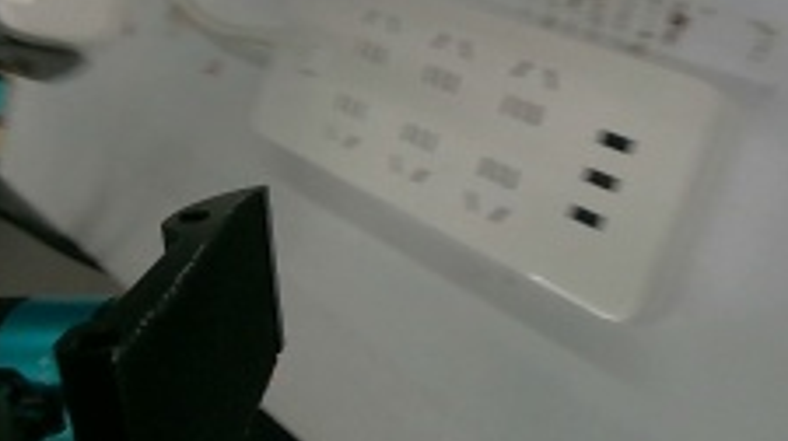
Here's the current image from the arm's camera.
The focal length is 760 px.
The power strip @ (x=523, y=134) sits 0.285 meters from the camera.
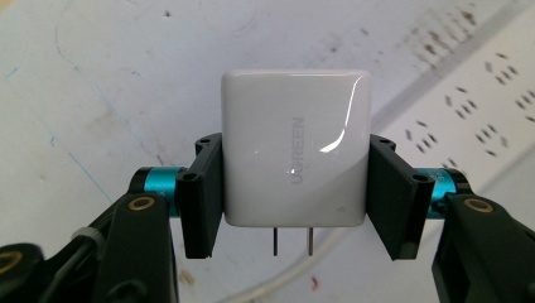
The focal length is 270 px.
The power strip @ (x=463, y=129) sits 0.217 meters from the camera.
